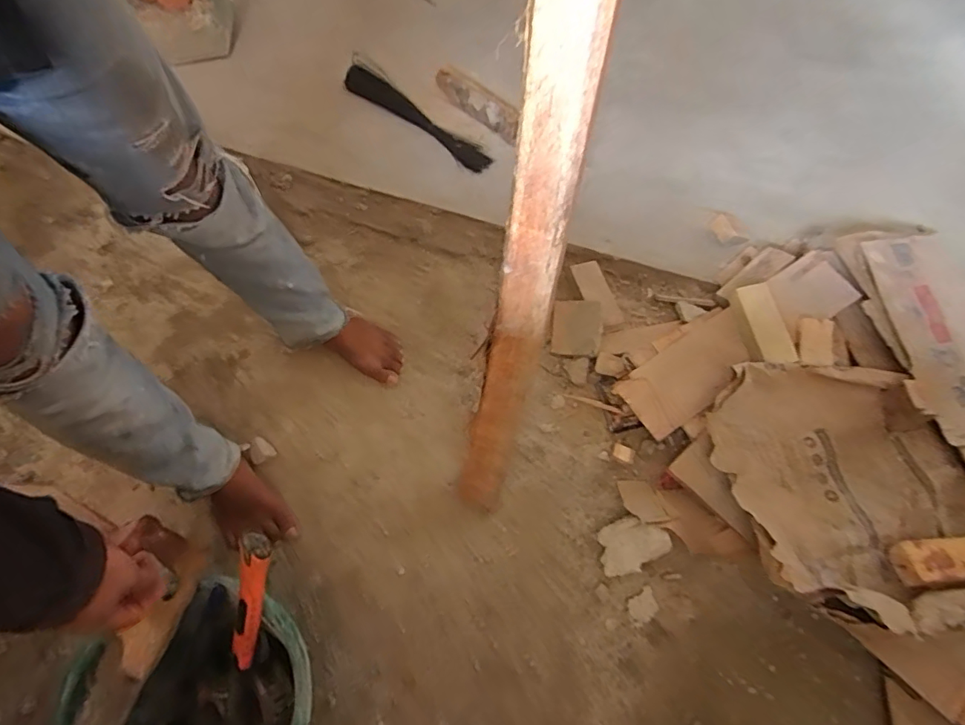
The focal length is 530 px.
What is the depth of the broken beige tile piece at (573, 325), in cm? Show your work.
Edges: (576, 300), (576, 357)
Physical span across the view ≈ 10.6 cm
Apparent span = 357 - 300 = 57 px
Distance = focal length × physical span / apparent span = 530 × 10.6 / 57 = 98.6 cm
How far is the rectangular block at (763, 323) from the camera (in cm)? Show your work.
Edges: (750, 285), (783, 363)
Physical span across the view ≈ 14.5 cm
Apparent span = √((783 - 750)² + (363 - 285)²) = 85 px
Distance = focal length × physical span / apparent span = 530 × 14.5 / 85 = 90.4 cm
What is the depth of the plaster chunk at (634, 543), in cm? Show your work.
Edges: (598, 542), (672, 542)
Physical span across the view ≈ 11.2 cm
Apparent span = 672 - 598 = 74 px
Distance = focal length × physical span / apparent span = 530 × 11.2 / 74 = 80.2 cm
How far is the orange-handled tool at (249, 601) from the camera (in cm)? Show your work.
Edges: (256, 533), (247, 669)
Physical span across the view ≈ 15.4 cm
Apparent span = √((256 - 247)² + (669 - 533)²) = 136 px
Distance = focal length × physical span / apparent span = 530 × 15.4 / 136 = 60.0 cm
